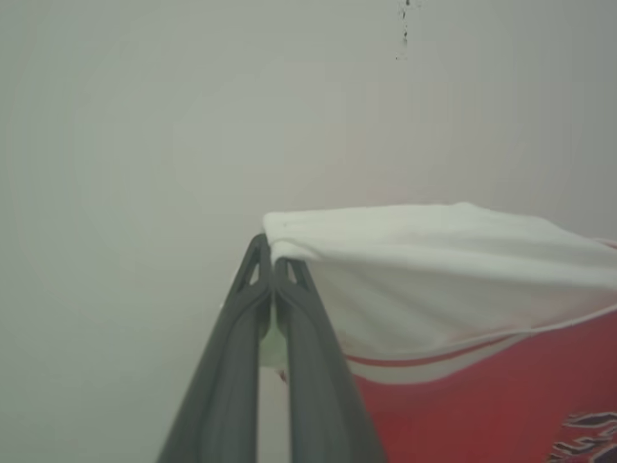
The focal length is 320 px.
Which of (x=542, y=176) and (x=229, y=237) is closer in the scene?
(x=229, y=237)

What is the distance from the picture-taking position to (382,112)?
1.234 feet

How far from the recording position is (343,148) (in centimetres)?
37.0

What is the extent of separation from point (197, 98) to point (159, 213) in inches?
5.17

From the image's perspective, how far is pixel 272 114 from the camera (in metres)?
0.342

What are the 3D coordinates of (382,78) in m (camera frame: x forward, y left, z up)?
(0.369, -0.087, 0.180)

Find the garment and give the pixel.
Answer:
[452,270]

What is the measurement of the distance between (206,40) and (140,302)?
304 millimetres

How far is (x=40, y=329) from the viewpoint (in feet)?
1.104

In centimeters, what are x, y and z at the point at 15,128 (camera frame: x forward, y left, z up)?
(28.7, 30.0, 10.5)

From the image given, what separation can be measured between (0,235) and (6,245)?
0.012 metres

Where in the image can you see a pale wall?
[65, 128]

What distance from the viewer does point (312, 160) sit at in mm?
354

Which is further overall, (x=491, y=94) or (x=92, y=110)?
(x=491, y=94)

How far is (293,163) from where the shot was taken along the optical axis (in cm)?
34.6

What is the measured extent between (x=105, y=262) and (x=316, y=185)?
0.253 meters

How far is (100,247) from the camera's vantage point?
33.2 cm

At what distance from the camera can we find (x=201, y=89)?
1.051 feet

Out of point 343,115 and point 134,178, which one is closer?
point 134,178
